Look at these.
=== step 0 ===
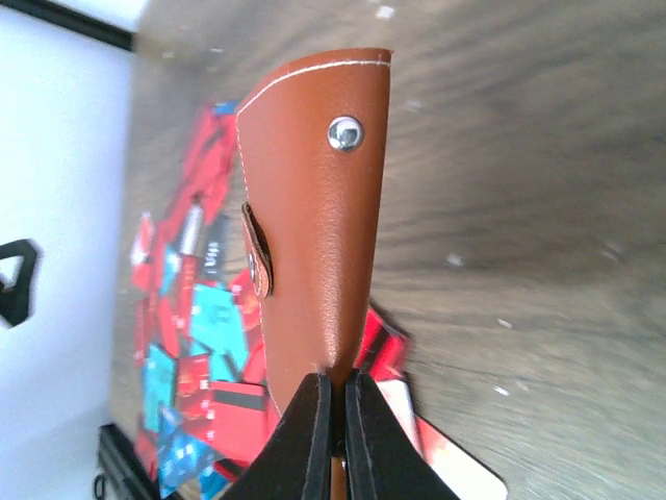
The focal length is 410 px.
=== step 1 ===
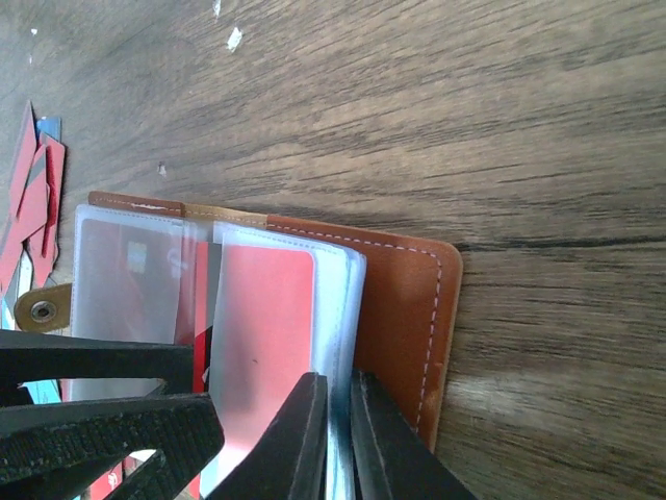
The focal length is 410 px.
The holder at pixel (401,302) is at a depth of 9.0 cm.
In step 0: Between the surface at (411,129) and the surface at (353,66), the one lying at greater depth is the surface at (411,129).
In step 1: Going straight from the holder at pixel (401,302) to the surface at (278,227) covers 4.5 cm.
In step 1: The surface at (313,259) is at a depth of 10.1 cm.
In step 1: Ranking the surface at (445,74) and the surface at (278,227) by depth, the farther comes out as the surface at (278,227).
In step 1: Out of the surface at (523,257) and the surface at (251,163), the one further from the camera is the surface at (251,163).
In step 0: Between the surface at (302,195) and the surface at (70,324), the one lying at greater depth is the surface at (70,324).
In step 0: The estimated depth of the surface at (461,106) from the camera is 18.8 cm.
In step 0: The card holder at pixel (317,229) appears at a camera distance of 8.4 cm.
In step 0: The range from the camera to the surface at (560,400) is 14.6 cm.
